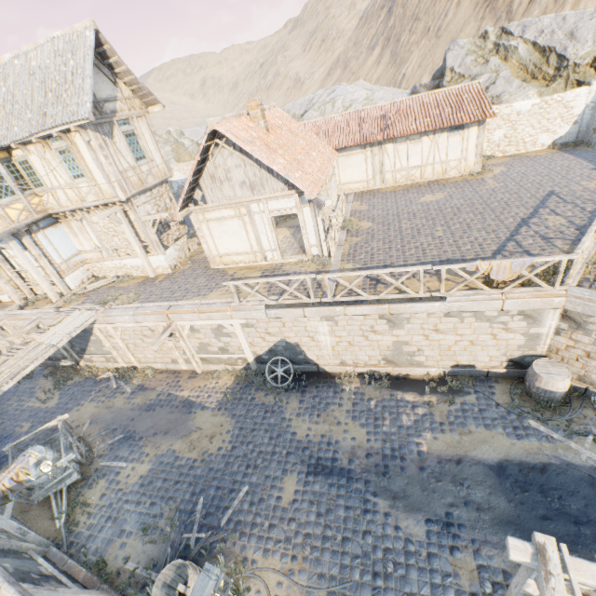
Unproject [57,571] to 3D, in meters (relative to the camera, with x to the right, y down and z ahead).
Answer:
(-6.02, 6.83, 7.45)

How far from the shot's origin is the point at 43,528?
9391mm

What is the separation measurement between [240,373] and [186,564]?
6.54 metres

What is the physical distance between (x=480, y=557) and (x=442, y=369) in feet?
17.2

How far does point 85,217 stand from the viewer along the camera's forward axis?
584 inches

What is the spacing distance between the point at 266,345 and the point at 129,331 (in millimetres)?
6496

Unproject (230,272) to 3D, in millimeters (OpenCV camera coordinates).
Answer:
(-3191, -1211, 14086)

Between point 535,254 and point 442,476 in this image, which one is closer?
point 442,476

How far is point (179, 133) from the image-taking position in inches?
1529

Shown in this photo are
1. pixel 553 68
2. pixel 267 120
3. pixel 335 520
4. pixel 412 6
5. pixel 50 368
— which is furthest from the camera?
pixel 412 6

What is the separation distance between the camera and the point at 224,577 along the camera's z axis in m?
5.61

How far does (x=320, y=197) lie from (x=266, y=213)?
2709mm

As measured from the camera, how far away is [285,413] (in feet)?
35.9

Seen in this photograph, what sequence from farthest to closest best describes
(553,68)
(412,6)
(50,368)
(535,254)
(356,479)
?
(412,6)
(553,68)
(50,368)
(535,254)
(356,479)

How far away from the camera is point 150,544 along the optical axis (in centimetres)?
838

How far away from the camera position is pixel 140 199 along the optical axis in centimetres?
1416

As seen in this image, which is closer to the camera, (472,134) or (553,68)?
(472,134)

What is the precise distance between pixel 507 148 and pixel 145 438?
1027 inches

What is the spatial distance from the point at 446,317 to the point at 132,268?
1519cm

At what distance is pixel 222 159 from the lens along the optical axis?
11.5m

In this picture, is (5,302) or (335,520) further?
(5,302)

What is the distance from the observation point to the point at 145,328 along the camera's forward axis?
13.1 m

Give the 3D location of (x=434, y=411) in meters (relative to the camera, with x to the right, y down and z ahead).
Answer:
(4.49, 3.73, 9.81)
